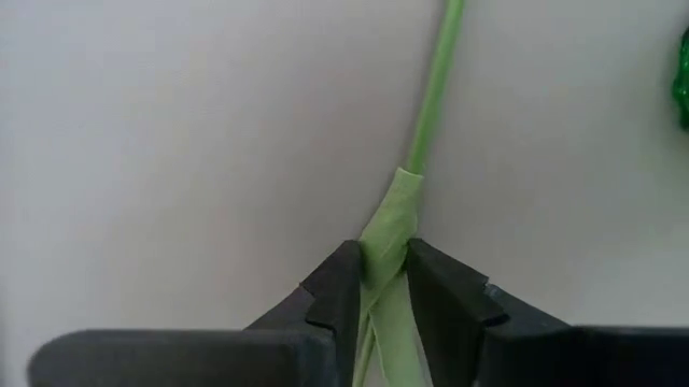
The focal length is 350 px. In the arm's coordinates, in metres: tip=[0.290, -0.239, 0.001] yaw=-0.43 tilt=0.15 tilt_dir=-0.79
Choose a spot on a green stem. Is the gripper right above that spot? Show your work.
Green stem: at (434, 97)
Where the gripper would land: (379, 257)
Gap right in the image ≈ 0.015 m
Gap up in the image ≈ 0.048 m
Image right, in the arm's axes = (cos(yaw), sin(yaw)) = (cos(-0.43), sin(-0.43)) = (0.909, -0.417)
Image up, in the arm's axes = (-sin(yaw), cos(yaw)) = (0.417, 0.909)
Move = gap right × image right + gap up × image up = 0.015 × (0.909, -0.417) + 0.048 × (0.417, 0.909) = (0.034, 0.037) m
New position = tip + move = (0.290, -0.239) + (0.034, 0.037) = (0.324, -0.202) m
Distance to move = √(0.034² + 0.037²) = 0.050 m
Lined up (within 0.02 m)? 0.050 ≥ 0.02, so no
